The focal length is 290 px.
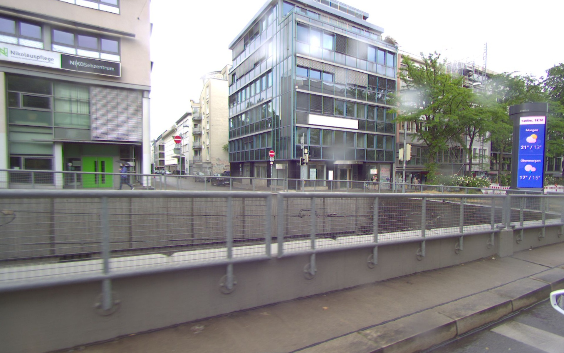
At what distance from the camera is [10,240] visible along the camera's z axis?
26.1 feet

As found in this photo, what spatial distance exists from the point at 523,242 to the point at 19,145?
24.0 metres

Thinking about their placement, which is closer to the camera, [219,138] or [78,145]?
[78,145]

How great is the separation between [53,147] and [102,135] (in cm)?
277

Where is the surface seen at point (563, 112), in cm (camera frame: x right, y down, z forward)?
(4675, -1058, 4843)

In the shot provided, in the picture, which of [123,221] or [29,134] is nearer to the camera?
[123,221]

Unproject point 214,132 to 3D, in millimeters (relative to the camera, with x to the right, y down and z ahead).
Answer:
(-12711, -8107, 52754)

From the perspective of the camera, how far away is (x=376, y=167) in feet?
110

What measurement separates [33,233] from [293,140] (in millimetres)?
20910

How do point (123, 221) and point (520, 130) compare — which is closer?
point (123, 221)

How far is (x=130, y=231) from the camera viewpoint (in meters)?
9.42

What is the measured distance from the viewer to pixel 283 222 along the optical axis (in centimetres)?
1243

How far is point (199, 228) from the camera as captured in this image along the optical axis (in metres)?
10.5

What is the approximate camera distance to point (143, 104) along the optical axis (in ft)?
66.1

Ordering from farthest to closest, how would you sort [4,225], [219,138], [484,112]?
1. [219,138]
2. [484,112]
3. [4,225]

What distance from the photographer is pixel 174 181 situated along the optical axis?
1031 centimetres

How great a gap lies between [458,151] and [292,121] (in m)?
25.2

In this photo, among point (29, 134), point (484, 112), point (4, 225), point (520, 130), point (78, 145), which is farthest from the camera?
point (484, 112)

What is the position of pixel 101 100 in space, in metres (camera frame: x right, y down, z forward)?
(-12.13, -4.98, 19.19)

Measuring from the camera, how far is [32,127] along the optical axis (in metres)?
17.6

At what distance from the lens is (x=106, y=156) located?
20661mm

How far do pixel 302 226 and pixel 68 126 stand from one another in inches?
651

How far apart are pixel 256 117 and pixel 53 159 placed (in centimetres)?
2035
